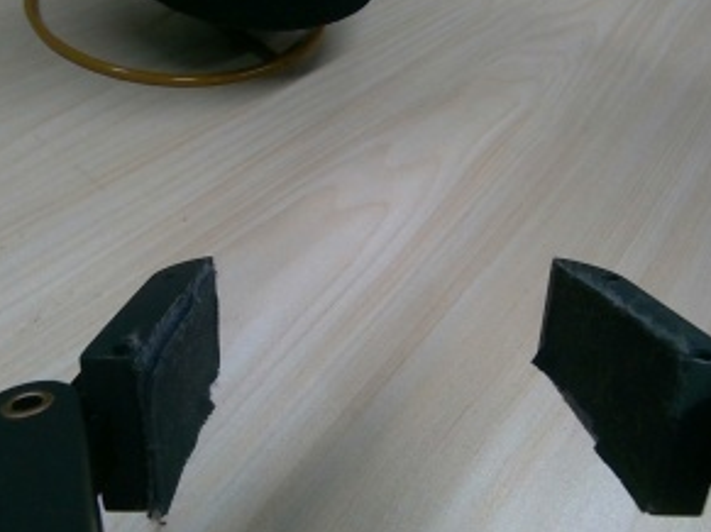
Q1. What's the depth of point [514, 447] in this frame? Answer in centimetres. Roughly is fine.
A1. I'd say 17 cm.

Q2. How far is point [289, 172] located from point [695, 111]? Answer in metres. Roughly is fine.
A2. I get 0.25 m.

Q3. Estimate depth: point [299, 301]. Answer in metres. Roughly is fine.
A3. It's roughly 0.19 m from the lens.

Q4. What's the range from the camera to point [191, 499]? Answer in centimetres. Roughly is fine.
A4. 15 cm, roughly.

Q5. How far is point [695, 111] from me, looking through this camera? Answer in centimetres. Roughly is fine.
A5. Depth: 31 cm.

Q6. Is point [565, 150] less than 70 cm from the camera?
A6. yes

